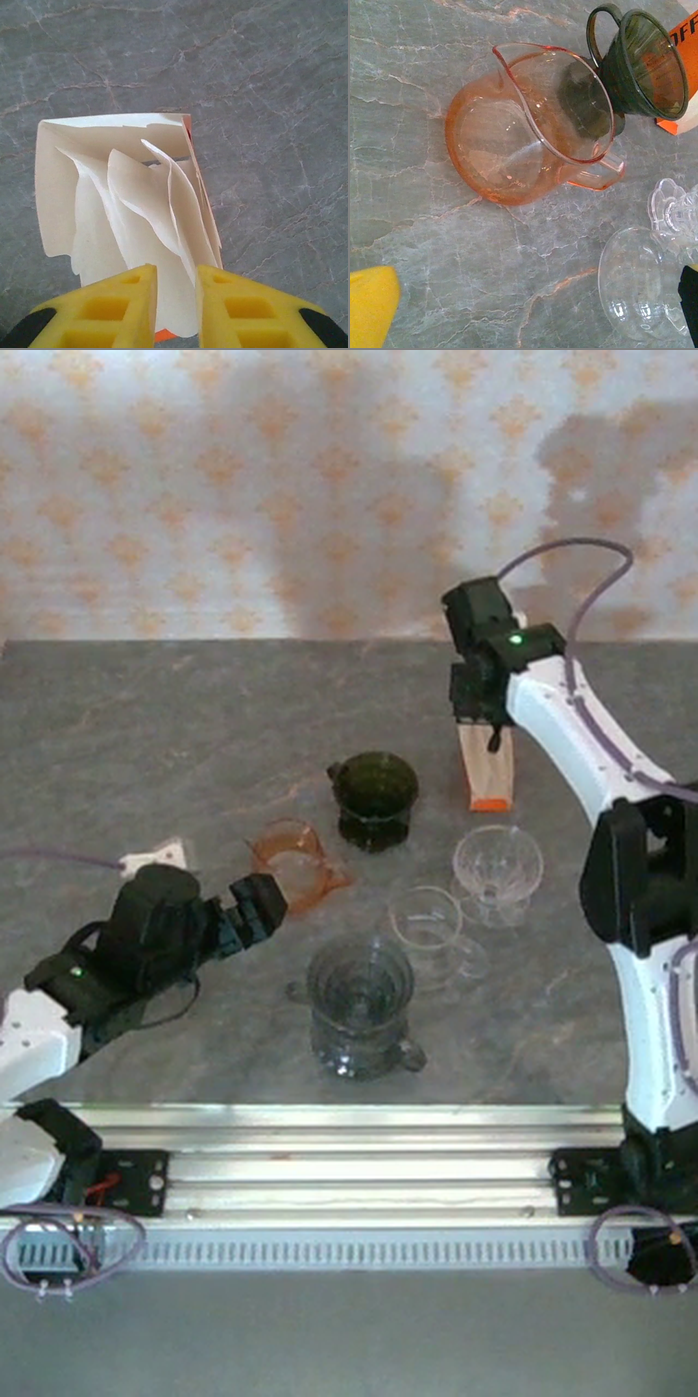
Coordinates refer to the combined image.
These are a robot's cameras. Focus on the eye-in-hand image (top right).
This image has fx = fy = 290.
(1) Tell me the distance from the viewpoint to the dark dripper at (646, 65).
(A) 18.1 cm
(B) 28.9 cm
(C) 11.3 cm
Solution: B
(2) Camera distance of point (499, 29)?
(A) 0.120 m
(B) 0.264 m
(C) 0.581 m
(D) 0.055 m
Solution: B
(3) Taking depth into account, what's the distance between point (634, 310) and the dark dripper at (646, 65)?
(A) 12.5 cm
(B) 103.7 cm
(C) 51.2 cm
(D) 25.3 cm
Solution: D
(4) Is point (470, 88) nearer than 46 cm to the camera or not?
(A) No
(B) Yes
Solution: B
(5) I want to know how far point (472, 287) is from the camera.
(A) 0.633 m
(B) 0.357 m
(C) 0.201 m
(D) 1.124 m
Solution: C
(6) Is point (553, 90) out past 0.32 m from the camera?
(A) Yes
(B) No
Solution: B
